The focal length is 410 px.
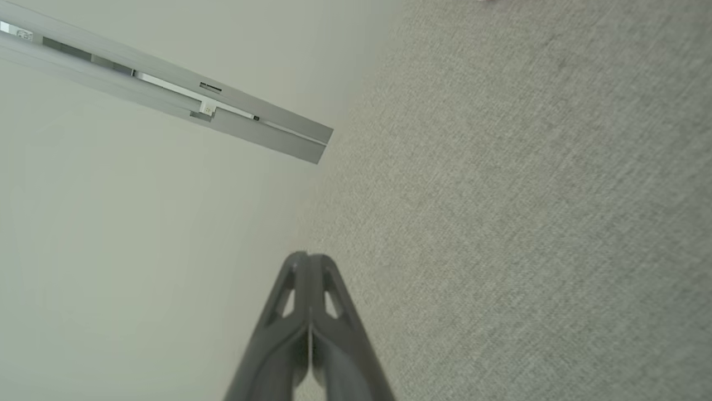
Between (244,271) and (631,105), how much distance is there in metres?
0.819

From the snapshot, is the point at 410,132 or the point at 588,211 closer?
the point at 588,211

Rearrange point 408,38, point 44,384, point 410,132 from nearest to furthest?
point 410,132, point 408,38, point 44,384

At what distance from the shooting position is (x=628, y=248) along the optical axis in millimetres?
145

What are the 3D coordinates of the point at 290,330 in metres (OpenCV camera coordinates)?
(-0.013, 0.025, 0.077)

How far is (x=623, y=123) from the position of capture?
16.0 cm

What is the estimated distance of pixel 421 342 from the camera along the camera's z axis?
0.209 metres

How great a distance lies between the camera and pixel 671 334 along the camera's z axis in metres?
0.128

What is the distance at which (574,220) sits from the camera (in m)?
0.163

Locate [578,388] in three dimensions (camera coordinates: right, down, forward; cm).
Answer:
(7.5, 6.3, 14.4)

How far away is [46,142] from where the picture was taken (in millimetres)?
643

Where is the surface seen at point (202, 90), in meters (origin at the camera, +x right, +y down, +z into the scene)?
(-0.255, -0.183, 0.668)

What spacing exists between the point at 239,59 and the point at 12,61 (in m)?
0.355

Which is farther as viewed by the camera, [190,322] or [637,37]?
[190,322]

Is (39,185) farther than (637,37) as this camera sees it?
Yes

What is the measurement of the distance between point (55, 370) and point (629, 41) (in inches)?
48.25

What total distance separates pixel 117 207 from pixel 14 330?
1.446 ft

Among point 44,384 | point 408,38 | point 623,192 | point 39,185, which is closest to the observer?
point 623,192

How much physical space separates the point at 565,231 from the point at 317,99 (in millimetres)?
608

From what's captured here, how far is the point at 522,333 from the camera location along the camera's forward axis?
166mm

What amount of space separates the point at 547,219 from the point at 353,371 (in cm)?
13.0

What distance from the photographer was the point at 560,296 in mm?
159

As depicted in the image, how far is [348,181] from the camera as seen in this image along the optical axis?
34.2cm
